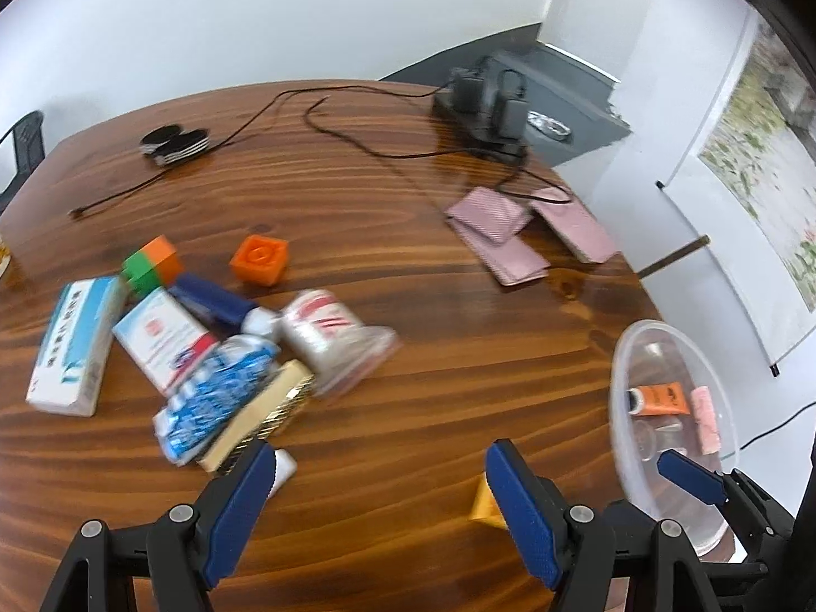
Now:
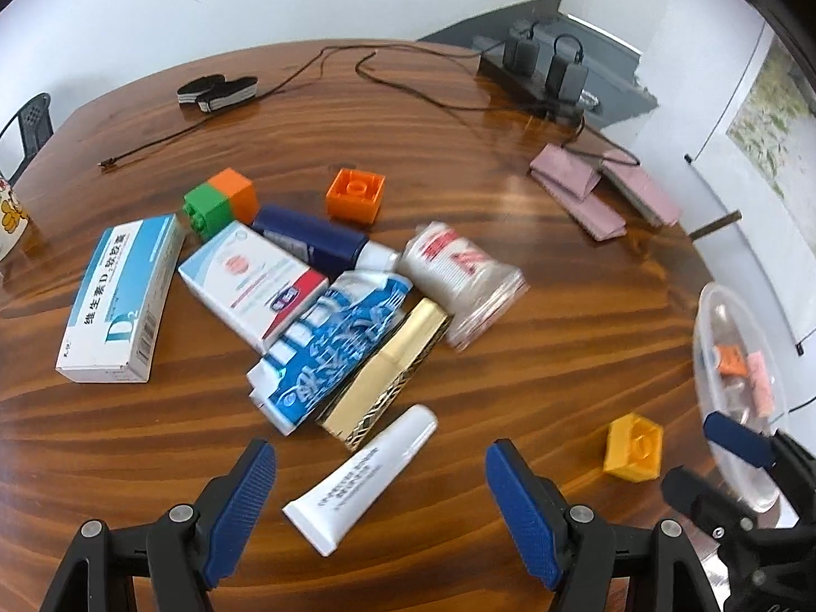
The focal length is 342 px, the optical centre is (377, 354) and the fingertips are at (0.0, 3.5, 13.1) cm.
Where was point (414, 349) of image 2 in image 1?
[275, 404]
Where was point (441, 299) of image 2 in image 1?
[307, 360]
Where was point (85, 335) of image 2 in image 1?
[47, 375]
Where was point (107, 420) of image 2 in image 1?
[62, 443]
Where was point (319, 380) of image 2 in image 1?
[197, 426]
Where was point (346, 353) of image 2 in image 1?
[218, 406]
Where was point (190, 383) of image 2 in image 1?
[122, 418]
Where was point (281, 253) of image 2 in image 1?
[186, 319]
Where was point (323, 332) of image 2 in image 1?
[204, 388]
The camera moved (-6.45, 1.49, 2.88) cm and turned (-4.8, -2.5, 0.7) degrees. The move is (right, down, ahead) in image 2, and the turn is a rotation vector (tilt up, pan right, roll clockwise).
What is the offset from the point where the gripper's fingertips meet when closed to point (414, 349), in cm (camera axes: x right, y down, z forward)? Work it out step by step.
Match in image 1: (275, 404)
Lens distortion: small
Corrected for the turn = (275, 404) rotated by (4.8, 2.5, -0.7) degrees = (292, 376)
Parallax in x = 292 - 414 = -122 px
Pixels from centre = 292 - 377 = -85 px
Depth = (focal length · move right - pixels from centre · move ahead) / parallax = (342 · (-6.45) - (-85) · 2.88) / (-122) = (-2205.9 - (-244.8)) / (-122) = -1961.1 / (-122) = 16.1 cm
Right of the camera = (x - centre x) · depth / focal length = (414 - 377) · 16.1 / 342 = 1.7 cm
Down from the camera = (y - centre y) · depth / focal length = (349 - 354) · 16.1 / 342 = -0.2 cm
From the fingertips = (right, down, depth) - fingertips = (1.7, -0.2, 16.1) - (0.0, 3.5, 13.1) = (1.7, -3.7, 3.0) cm
If I closed now, would that point be between the fingertips? no
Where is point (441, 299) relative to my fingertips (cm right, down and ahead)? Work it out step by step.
Match in image 1: (307, 360)
Lens distortion: small
Corrected for the turn = (307, 360) rotated by (4.8, 2.5, -0.7) degrees = (322, 332)
Parallax in x = 322 - 441 = -119 px
Pixels from centre = 322 - 377 = -55 px
Depth = (focal length · move right - pixels from centre · move ahead) / parallax = (342 · (-6.45) - (-55) · 2.88) / (-119) = (-2205.9 - (-158.4)) / (-119) = -2047.5 / (-119) = 17.2 cm
Right of the camera = (x - centre x) · depth / focal length = (441 - 377) · 17.2 / 342 = 3.2 cm
Down from the camera = (y - centre y) · depth / focal length = (299 - 354) · 17.2 / 342 = -2.8 cm
From the fingertips = (right, down, depth) - fingertips = (3.2, -2.8, 17.2) - (0.0, 3.5, 13.1) = (3.2, -6.3, 4.1) cm
If I closed now, would that point be between the fingertips? no
